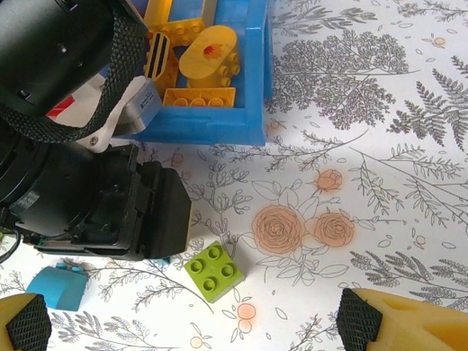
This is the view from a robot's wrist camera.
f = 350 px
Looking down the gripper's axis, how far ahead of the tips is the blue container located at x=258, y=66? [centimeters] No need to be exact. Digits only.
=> 16
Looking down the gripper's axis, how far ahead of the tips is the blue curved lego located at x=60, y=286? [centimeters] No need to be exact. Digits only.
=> 14
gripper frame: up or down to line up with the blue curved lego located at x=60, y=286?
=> down
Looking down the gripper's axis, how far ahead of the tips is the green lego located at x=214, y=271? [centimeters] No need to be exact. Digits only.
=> 13
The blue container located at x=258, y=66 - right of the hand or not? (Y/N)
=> Y.
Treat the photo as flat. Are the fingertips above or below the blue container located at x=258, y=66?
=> Below.
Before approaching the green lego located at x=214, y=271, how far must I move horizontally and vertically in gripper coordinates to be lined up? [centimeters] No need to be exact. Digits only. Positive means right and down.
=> (2, 10)
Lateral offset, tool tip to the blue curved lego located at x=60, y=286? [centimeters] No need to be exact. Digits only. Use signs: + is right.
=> -10
